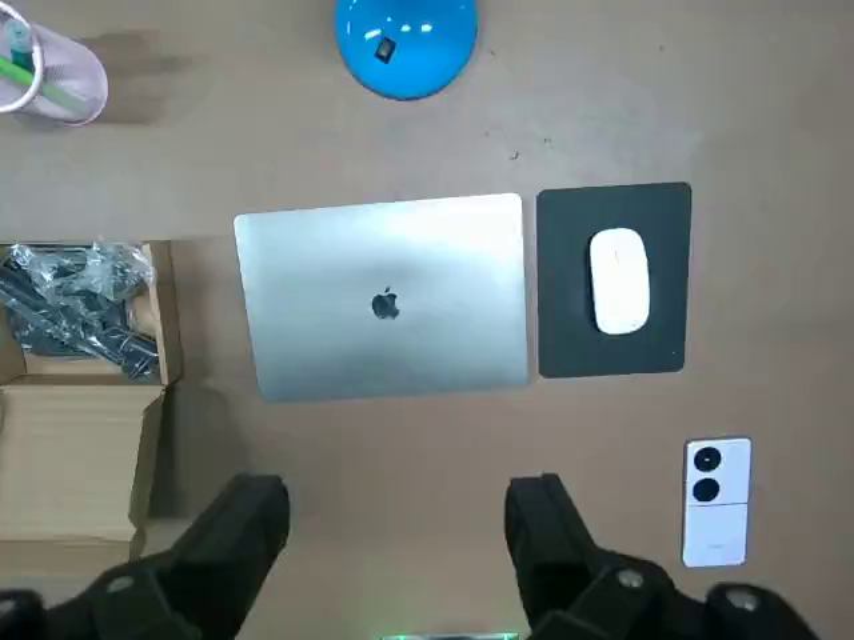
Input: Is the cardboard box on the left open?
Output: Yes, it's open.
Input: Quick check: width of the smooth white mouse located at (619,280) in cm?
Output: 6.0 cm
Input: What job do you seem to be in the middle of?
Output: Probably tidying or packing desk items; nothing is clearly under way yet.
Input: Camera distance of the laptop located at (384,299) in cm?
Output: 56.6 cm
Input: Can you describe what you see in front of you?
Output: Two black gripper arms reach over a brownish table holding a closed silver laptop, a white mouse on a dark pad, a pale phone, an open cardboard box, a pen cup and a shiny blue round object.
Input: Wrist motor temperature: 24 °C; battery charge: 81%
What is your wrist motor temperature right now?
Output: 24 °C
